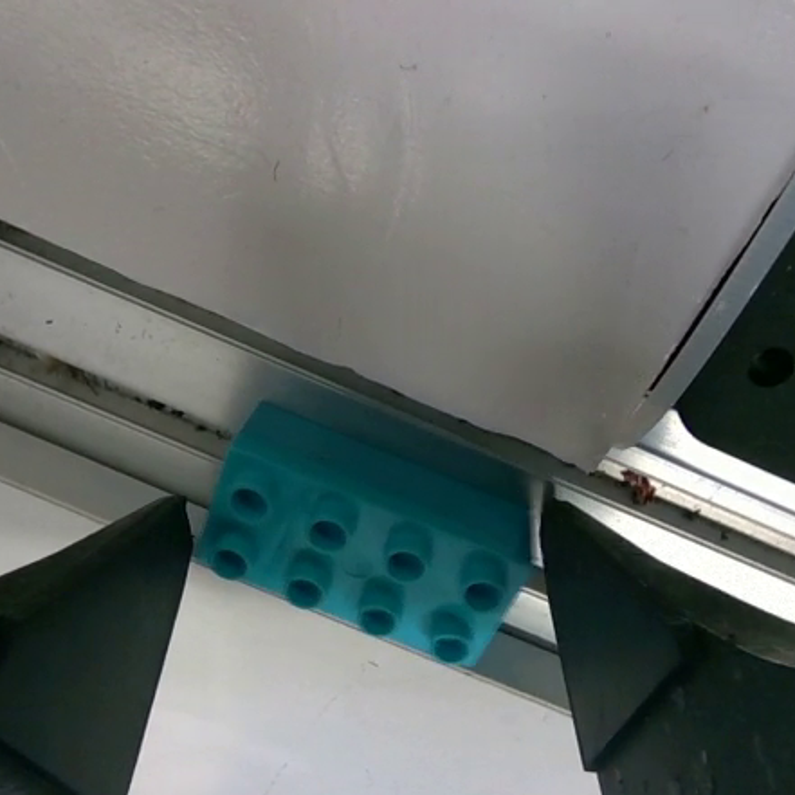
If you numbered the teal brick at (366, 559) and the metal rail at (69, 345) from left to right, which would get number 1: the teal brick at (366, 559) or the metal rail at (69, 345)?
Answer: the metal rail
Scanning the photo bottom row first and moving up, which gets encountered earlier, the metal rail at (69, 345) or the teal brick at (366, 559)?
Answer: the teal brick
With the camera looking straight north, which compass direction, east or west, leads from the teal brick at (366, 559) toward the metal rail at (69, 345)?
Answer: west
